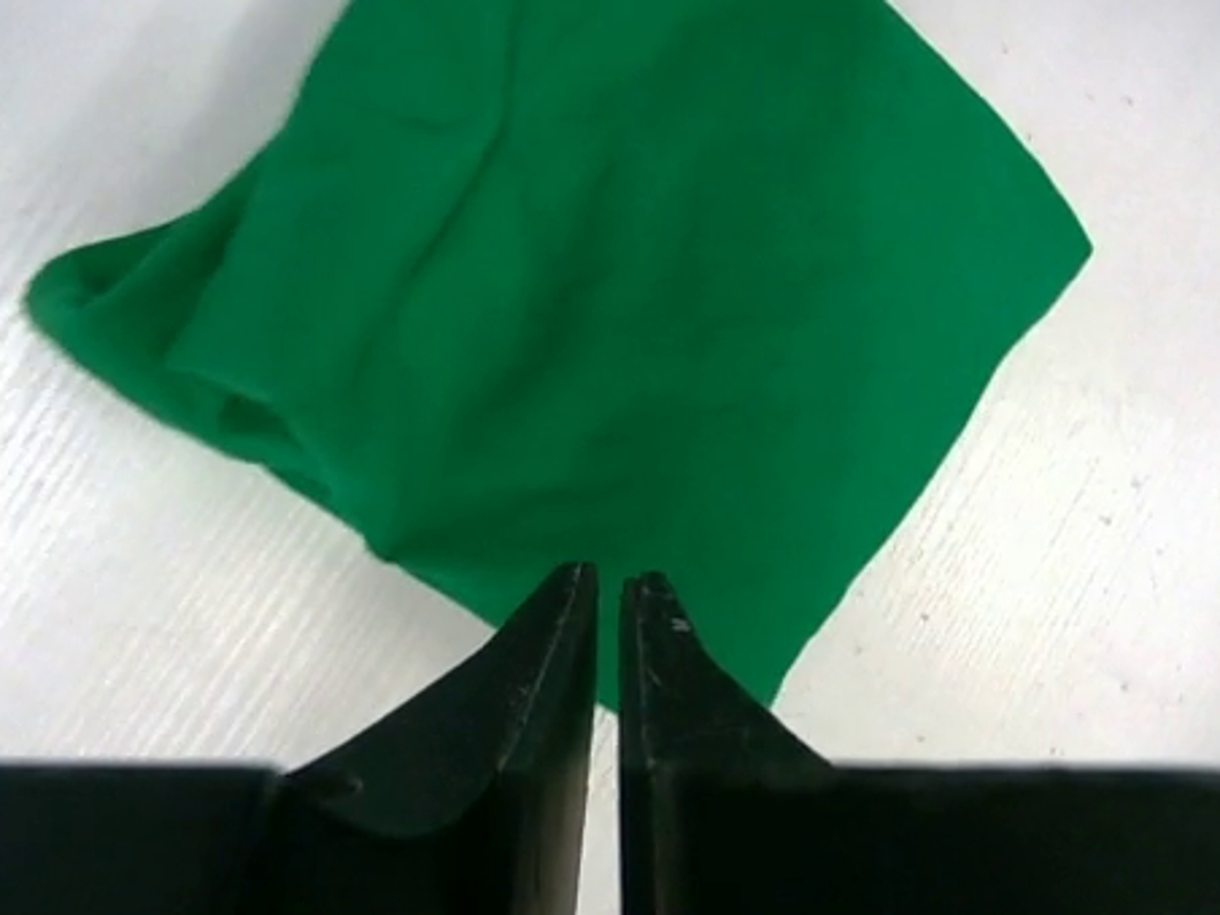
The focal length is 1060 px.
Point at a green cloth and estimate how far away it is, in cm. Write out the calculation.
Pixel: (630, 257)
Opposite edges: (333, 30), (870, 558)
Size in the image = sqrt((870 - 333)^2 + (558 - 30)^2) = 753 px
True size: about 17.3 cm
Distance = focal length * true size / size in the image = 1060 * 17.3 / 753 = 24.4 cm
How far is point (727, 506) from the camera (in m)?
0.252
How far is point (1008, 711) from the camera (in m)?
0.349
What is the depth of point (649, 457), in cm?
24.9
